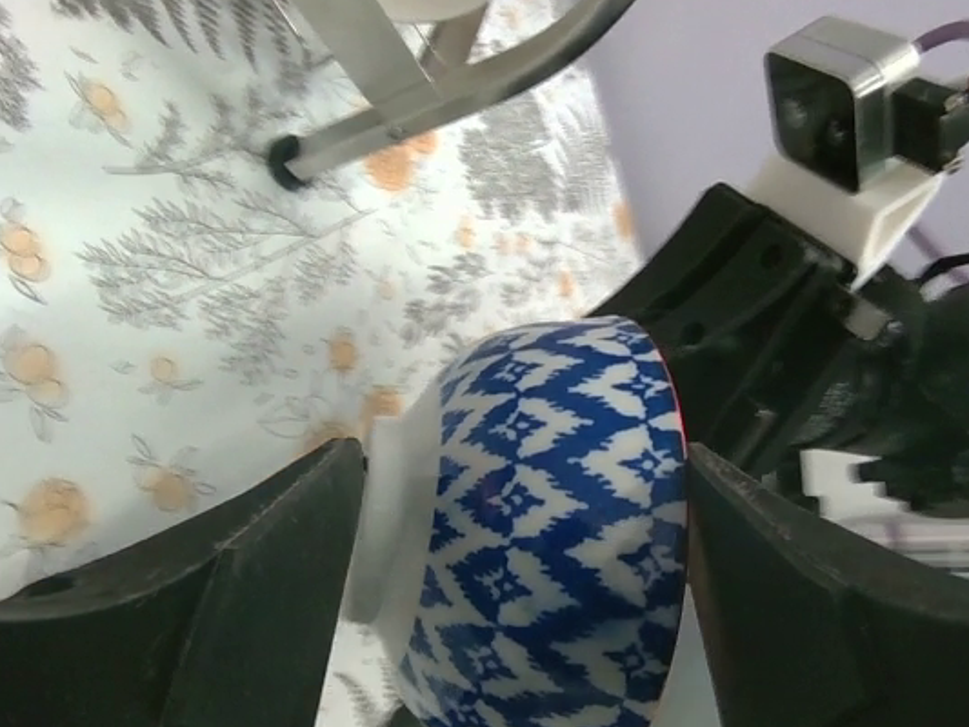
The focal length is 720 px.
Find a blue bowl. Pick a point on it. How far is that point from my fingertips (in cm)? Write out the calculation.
Where the fingertips would meet: at (515, 458), depth ≈ 14.9 cm
Blue bowl: at (533, 666), depth ≈ 13.1 cm
Ahead = object depth - fingertip depth = 13.1 - 14.9 = -1.8 cm
Right of the fingertips ≈ 0.3 cm
Down from the fingertips ≈ 3.6 cm
Distance = √(ahead² + right² + down²) = √((-1.8)² + 0.3² + 3.6²) = 4.0 cm
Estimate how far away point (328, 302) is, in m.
0.319
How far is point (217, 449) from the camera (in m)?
0.257
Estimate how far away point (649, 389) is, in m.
0.145
